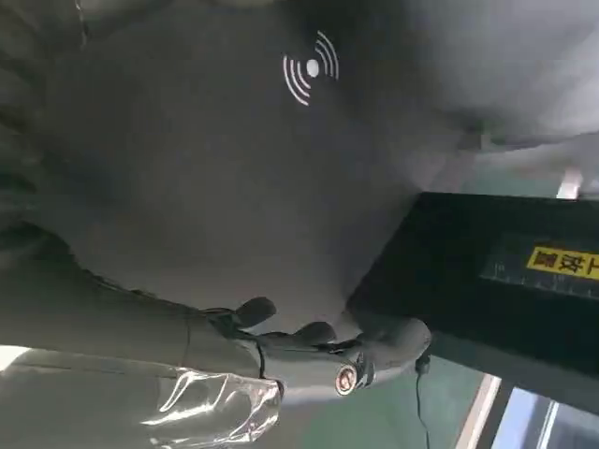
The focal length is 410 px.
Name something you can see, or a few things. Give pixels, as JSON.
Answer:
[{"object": "platform", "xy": [221, 168]}]

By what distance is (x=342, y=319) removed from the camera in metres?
0.335

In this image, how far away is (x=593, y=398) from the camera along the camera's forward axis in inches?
7.73

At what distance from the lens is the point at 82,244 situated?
0.644 feet

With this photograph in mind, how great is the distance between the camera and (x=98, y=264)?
20.3 centimetres

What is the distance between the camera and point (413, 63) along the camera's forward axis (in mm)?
339

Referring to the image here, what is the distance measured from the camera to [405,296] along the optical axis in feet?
0.952

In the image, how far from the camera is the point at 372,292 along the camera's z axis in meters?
0.315
